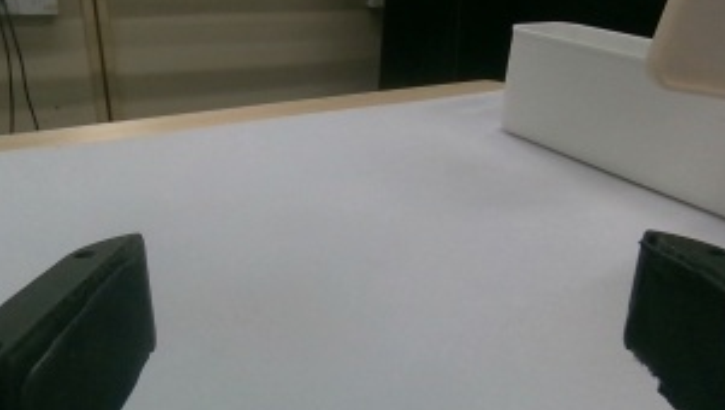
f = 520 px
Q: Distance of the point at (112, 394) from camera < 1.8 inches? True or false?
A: false
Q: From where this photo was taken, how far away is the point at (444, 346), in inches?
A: It's 9.2 inches away.
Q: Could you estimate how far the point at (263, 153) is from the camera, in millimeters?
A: Somewhere near 398 millimeters.
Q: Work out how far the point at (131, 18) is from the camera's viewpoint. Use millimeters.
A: 1363 millimeters.
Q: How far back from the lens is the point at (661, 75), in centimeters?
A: Somewhere near 28.6 centimeters.
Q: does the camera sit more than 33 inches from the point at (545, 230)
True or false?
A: false
